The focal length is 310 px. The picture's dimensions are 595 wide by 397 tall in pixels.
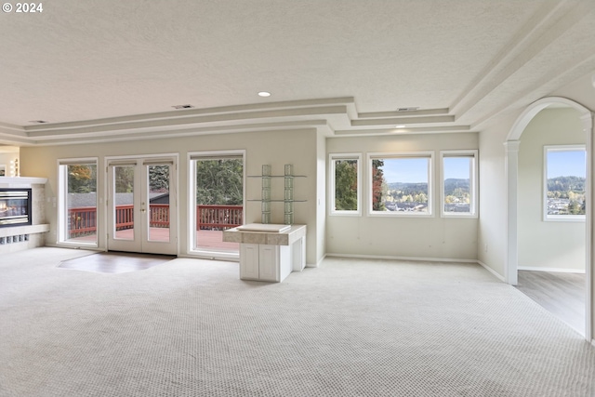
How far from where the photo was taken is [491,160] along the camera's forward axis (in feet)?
16.5

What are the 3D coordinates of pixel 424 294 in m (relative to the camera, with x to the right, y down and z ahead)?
(1.64, 1.23, 3.96)

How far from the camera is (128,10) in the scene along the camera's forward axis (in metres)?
2.22

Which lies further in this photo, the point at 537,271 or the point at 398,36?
the point at 537,271

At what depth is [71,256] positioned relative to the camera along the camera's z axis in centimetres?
616

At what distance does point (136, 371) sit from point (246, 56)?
284 centimetres

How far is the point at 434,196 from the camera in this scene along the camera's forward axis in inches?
231

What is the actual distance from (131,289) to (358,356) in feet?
10.4

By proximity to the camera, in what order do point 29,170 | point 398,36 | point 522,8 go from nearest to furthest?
point 522,8 < point 398,36 < point 29,170

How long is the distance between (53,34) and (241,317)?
10.0ft

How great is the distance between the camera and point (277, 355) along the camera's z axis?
251 cm

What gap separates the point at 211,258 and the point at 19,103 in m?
3.79

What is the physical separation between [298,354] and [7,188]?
7.51 metres

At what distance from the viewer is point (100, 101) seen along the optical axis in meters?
4.46

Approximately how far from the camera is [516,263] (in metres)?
4.36

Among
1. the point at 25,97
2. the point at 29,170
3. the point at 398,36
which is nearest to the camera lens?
the point at 398,36

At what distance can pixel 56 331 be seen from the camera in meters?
2.90

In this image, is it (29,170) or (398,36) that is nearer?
(398,36)

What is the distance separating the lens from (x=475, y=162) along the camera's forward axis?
568 centimetres

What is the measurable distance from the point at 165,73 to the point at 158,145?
3141 mm

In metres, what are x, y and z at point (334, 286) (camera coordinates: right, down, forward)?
(0.51, 1.23, 4.27)

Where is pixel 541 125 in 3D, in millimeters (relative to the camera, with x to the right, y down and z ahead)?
(3967, -1194, 4996)

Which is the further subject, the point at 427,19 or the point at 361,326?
the point at 361,326
